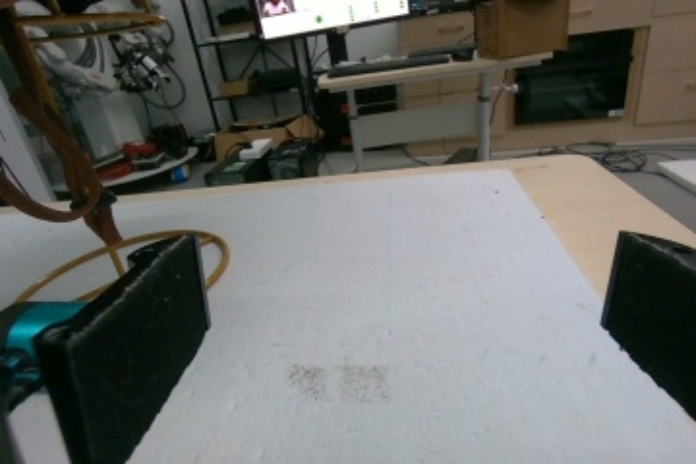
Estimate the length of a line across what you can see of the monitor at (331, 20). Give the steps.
True size ~ 54.1 cm
Opposite edges: (256, 20), (389, 20)
Size in the image = 389 - 256 = 133 px
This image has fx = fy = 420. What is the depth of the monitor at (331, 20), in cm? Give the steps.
Depth = focal length * true size / size in the image = 420 * 54.1 / 133 = 170.8 cm
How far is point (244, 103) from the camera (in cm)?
339.1
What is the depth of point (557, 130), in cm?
241.2
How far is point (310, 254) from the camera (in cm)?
34.2
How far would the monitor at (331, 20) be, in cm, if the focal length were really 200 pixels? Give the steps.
Depth = focal length * true size / size in the image = 200 * 54.1 / 133 = 81.4 cm
